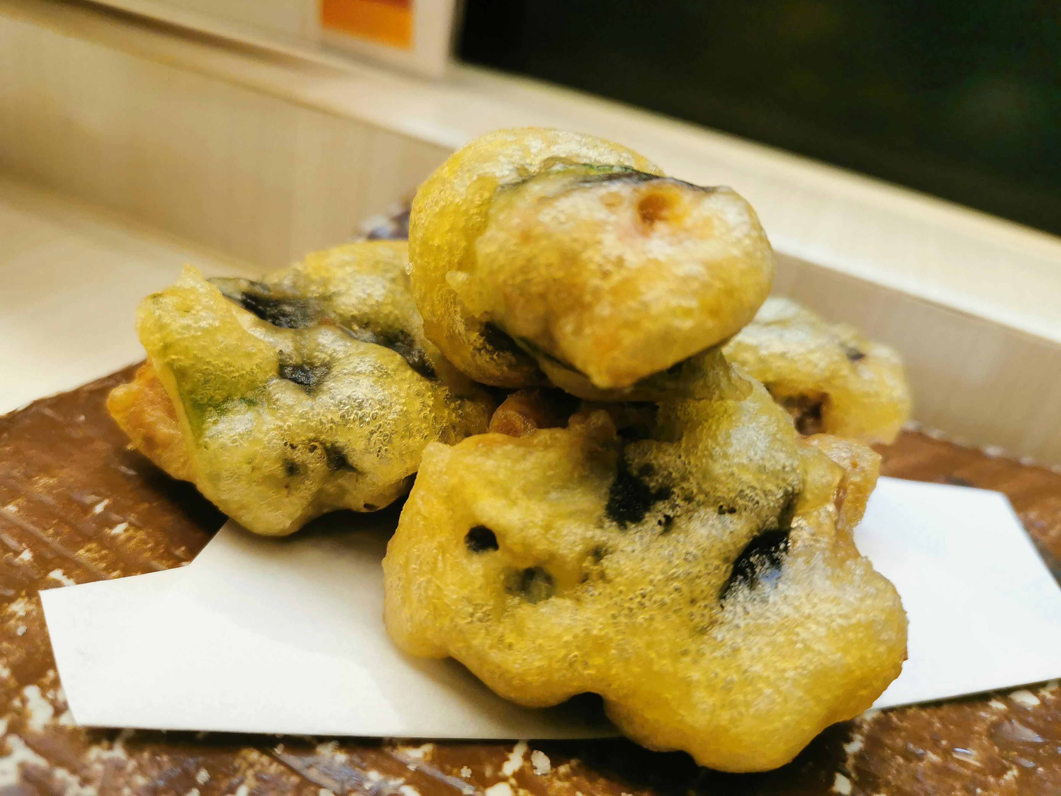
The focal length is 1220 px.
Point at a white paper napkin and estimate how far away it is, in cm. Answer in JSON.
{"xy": [275, 649], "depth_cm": 13.4}
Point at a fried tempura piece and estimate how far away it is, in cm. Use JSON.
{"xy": [655, 572], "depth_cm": 12.6}
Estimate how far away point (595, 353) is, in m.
0.11
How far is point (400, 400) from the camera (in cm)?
14.4
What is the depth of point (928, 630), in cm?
15.6
